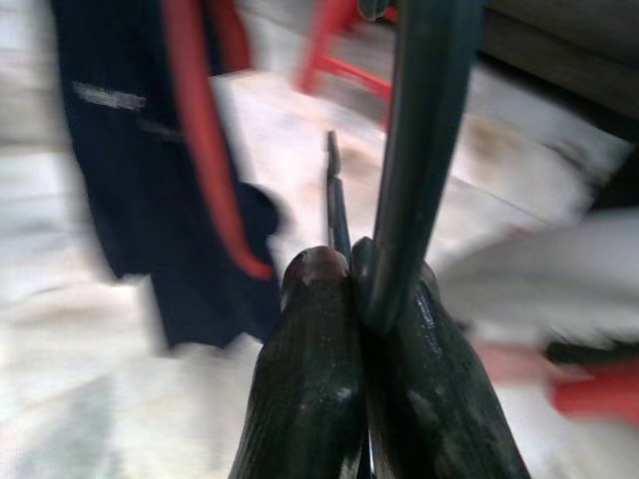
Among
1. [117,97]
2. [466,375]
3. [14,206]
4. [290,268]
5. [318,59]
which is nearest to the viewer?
[466,375]

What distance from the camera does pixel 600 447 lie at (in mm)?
832

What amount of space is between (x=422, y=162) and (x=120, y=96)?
0.794ft

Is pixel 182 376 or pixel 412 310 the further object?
pixel 182 376

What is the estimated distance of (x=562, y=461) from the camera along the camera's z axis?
0.81 meters

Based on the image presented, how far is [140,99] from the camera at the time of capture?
241 millimetres

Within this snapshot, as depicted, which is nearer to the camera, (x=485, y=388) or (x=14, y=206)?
(x=485, y=388)

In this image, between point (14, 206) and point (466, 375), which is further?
point (14, 206)

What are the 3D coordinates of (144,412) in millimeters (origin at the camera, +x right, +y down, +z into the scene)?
(-316, 303, 696)

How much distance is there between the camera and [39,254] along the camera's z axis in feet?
2.60

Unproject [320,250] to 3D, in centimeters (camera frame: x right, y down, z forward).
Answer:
(-0.1, 0.3, 8.9)

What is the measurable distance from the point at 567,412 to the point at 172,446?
0.79 meters

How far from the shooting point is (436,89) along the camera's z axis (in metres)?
0.05

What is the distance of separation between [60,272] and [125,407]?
0.30 metres

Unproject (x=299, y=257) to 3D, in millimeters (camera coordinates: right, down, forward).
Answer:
(-6, 4, 91)

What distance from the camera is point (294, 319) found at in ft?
0.21

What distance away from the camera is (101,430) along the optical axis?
26.31 inches

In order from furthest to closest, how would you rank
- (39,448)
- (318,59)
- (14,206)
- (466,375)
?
(318,59) > (14,206) > (39,448) > (466,375)

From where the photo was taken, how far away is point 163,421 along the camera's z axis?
27.39 inches

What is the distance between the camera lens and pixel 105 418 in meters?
0.68

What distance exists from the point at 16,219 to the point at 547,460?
1.18m

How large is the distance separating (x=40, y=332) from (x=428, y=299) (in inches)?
34.46
